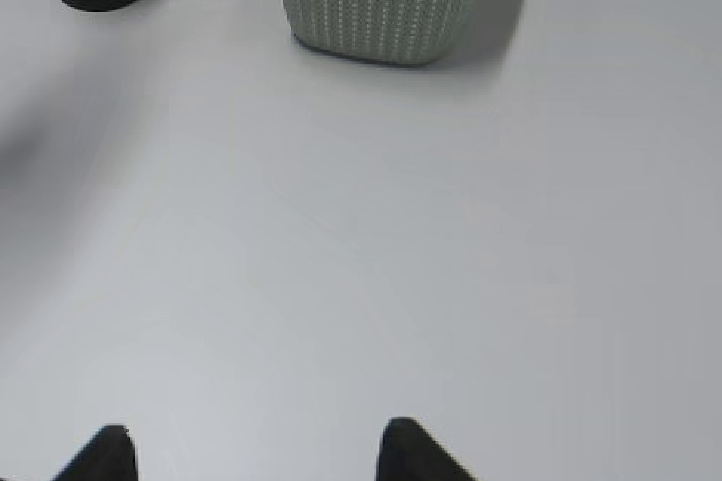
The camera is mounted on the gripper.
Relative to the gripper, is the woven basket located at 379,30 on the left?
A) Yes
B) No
B) No
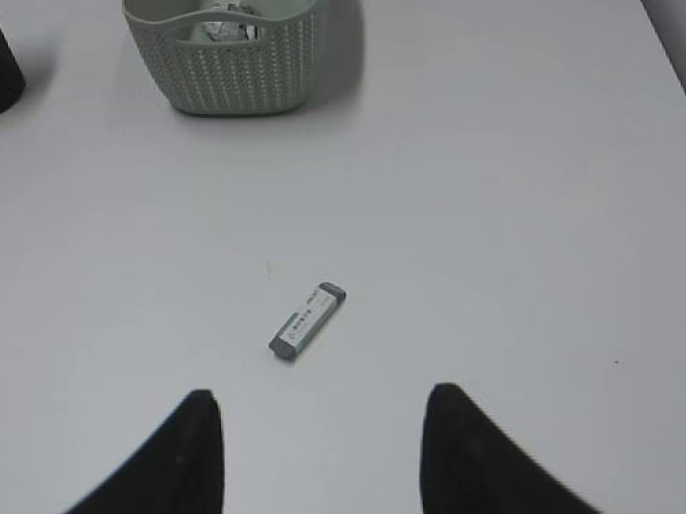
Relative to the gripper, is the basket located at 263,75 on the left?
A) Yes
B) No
A) Yes
